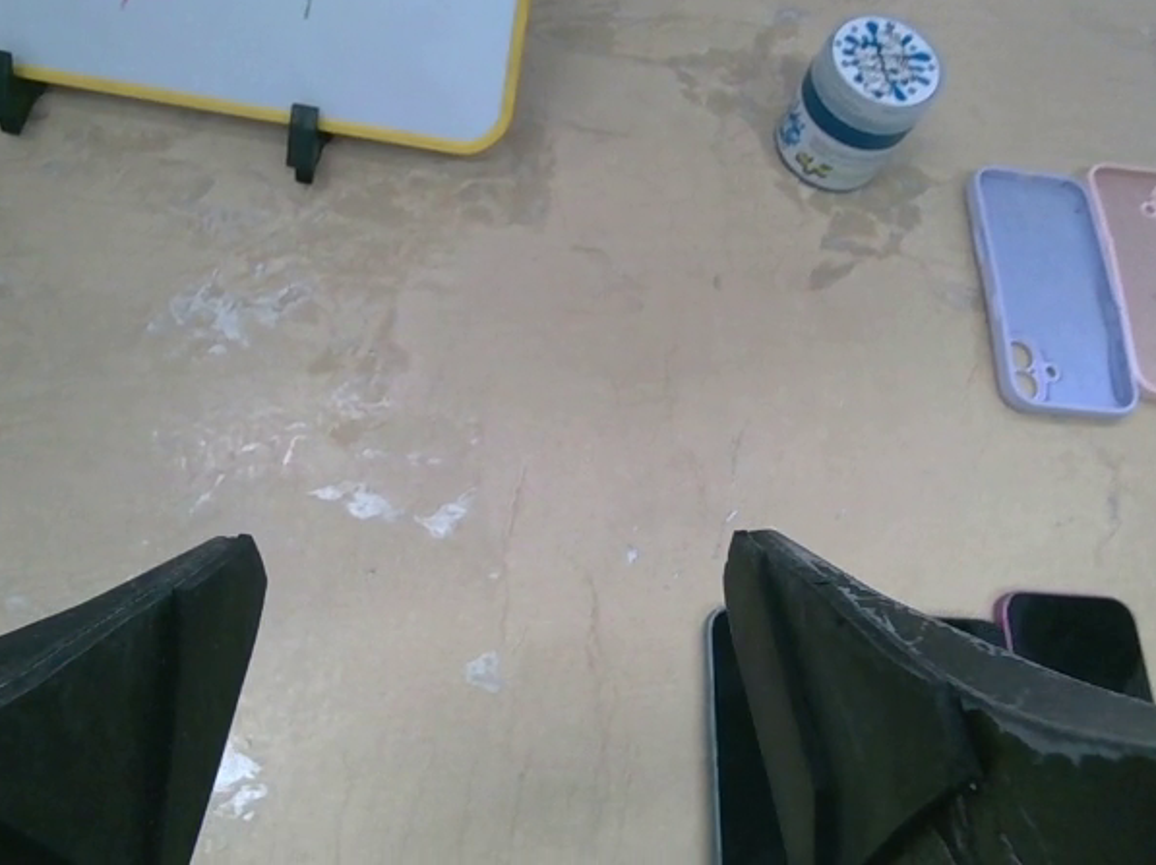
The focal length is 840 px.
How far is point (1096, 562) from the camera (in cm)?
41.4
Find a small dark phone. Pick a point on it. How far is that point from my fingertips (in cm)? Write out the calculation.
Where the fingertips would meet: pixel (497, 549), depth ≈ 14.8 cm
Small dark phone: pixel (1067, 631), depth ≈ 39.1 cm
Forward = object depth - fingertip depth = 39.1 - 14.8 = 24.3 cm
Right of the fingertips ≈ 25.8 cm
Down from the fingertips ≈ 8.1 cm
Straight-line distance = √(forward² + right² + down²) = √(24.3² + 25.8² + 8.1²) = 36.4 cm
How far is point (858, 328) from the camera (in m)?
0.445
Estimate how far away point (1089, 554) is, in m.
0.414
